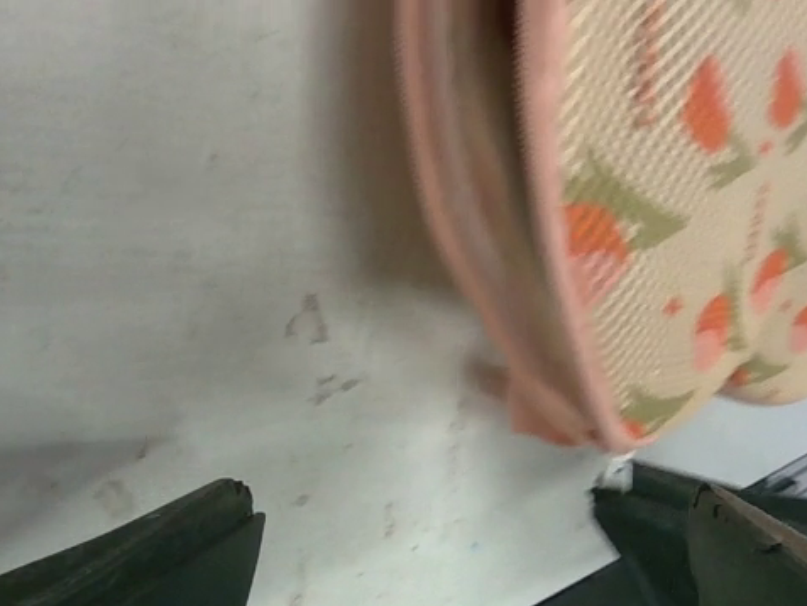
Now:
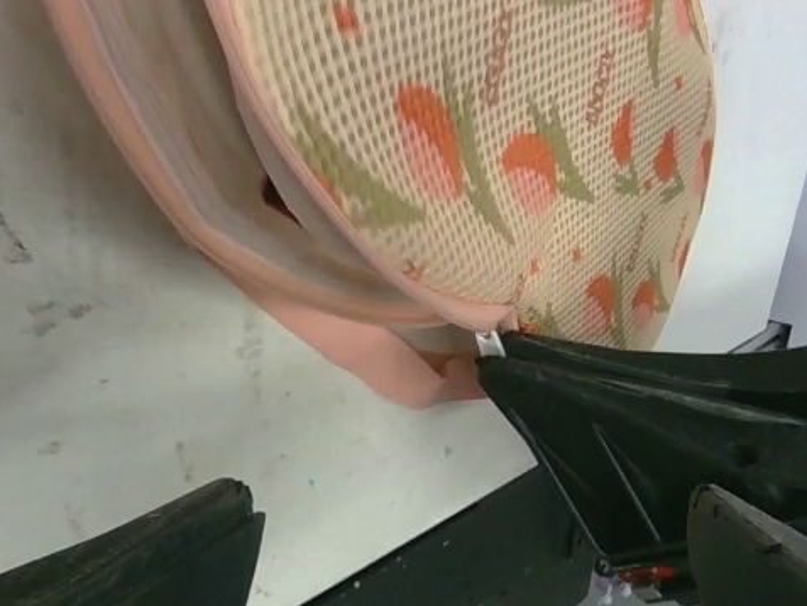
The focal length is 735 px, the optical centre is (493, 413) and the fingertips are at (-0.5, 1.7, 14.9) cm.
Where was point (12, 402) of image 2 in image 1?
[285, 459]
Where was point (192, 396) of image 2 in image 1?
[406, 464]
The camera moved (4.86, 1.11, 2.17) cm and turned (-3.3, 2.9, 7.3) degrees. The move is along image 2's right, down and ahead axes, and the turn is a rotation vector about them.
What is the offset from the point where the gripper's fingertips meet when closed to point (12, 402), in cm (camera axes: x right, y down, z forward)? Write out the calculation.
In image 1: (285, 459)
Lens distortion: small
With the camera's turn undone = (285, 459) rotated by (3.3, -2.9, -7.3) degrees = (250, 446)
Disparity in x = 250 - 12 = 238 px
Pixels from centre = 250 - 493 = -243 px
Depth = (focal length · move right - pixels from centre · move ahead) / disparity = (735 · 4.86 - (-243) · 2.17) / 238 = (3572.1 - (-527.31)) / 238 = 4099.41 / 238 = 17.2 cm
Right of the camera ≈ -11.4 cm
Down from the camera ≈ -0.3 cm
Offset = (right, down, depth) - fingertips = (-11.4, -0.3, 17.2) - (-0.5, 1.7, 14.9) = (-10.9, -2.0, 2.3) cm
Between the fingers? no
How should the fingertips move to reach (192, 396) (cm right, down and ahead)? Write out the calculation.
In image 1: (406, 464)
Lens distortion: small
With the camera's turn undone = (406, 464) rotated by (3.3, -2.9, -7.3) degrees = (373, 435)
Disparity in x = 373 - 192 = 181 px
Pixels from centre = 373 - 493 = -120 px
Depth = (focal length · move right - pixels from centre · move ahead) / disparity = (735 · 4.86 - (-120) · 2.17) / 181 = (3572.1 - (-260.4)) / 181 = 3832.5 / 181 = 21.2 cm
Right of the camera = (x - centre x) · depth / focal length = (192 - 493) · 21.2 / 735 = -8.7 cm
Down from the camera = (y - centre y) · depth / focal length = (396 - 413) · 21.2 / 735 = -0.5 cm
Offset = (right, down, depth) - fingertips = (-8.7, -0.5, 21.2) - (-0.5, 1.7, 14.9) = (-8.2, -2.2, 6.3) cm
Between the fingers? no
